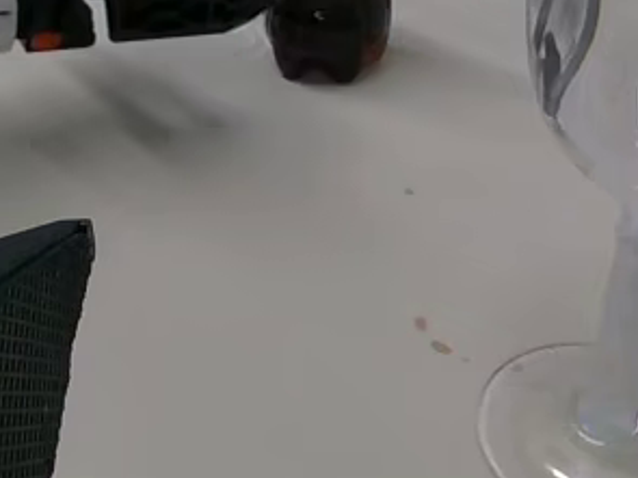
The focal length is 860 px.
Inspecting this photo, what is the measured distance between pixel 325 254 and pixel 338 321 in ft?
0.115

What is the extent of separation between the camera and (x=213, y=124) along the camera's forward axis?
0.391 m

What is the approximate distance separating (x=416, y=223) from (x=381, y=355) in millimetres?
72

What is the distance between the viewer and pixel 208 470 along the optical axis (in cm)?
24.5

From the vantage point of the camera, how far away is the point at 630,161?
0.539ft

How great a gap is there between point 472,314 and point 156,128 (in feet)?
0.576

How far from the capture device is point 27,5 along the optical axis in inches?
12.45

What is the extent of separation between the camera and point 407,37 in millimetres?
460

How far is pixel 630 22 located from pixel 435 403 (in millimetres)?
146

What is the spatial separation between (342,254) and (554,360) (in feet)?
0.279

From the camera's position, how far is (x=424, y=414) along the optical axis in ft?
0.859

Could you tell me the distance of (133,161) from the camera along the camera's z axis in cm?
36.7

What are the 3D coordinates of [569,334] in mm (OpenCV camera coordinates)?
(82, 31, 287)

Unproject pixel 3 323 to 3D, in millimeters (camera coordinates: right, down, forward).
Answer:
(-28, 7, 75)

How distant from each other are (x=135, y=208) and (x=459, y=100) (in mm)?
168

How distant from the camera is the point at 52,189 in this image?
34.9 centimetres

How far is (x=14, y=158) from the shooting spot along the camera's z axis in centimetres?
36.6

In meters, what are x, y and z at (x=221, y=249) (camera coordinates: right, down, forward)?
(-0.037, 0.004, 0.321)
